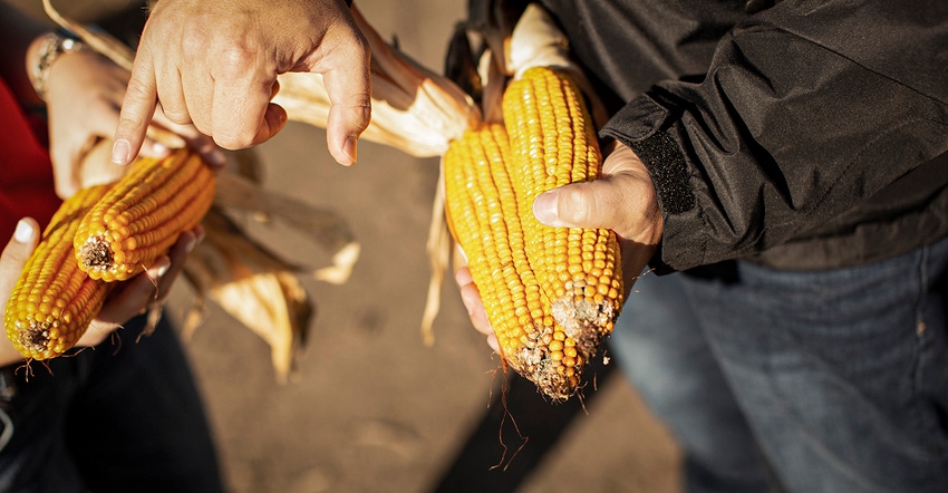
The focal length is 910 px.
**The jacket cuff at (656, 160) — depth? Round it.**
51 cm

